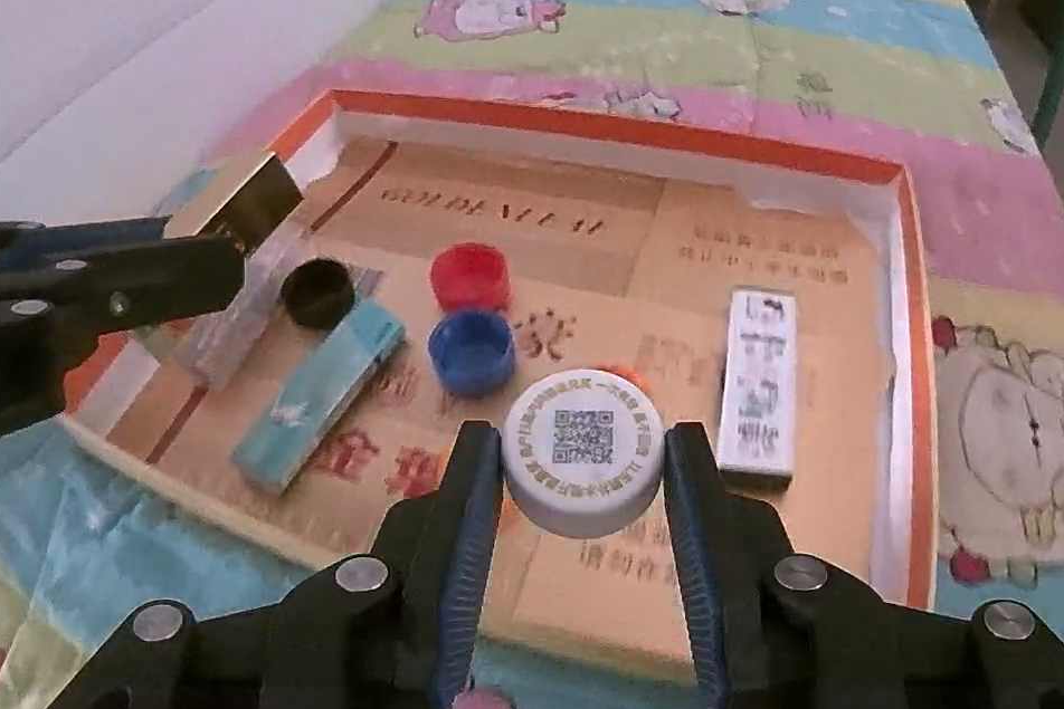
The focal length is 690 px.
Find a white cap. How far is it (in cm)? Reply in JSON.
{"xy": [578, 438], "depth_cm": 11.8}
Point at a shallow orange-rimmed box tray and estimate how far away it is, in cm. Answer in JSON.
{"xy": [628, 231], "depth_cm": 30.1}
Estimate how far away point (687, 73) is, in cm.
41.8
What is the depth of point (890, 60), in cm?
44.0
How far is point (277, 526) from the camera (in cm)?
20.0
